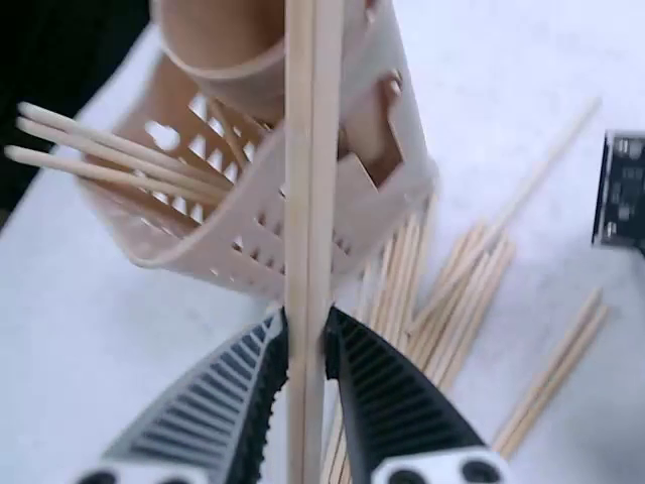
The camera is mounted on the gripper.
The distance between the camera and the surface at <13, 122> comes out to 59.4 centimetres.
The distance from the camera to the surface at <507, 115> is 31.2 centimetres.
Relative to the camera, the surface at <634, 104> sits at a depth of 28.9 centimetres.
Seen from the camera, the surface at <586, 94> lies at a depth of 29.9 centimetres.
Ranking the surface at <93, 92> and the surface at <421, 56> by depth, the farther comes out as the surface at <93, 92>.
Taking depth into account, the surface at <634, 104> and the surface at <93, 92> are 66.7 centimetres apart.
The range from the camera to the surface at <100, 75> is 66.4 centimetres.
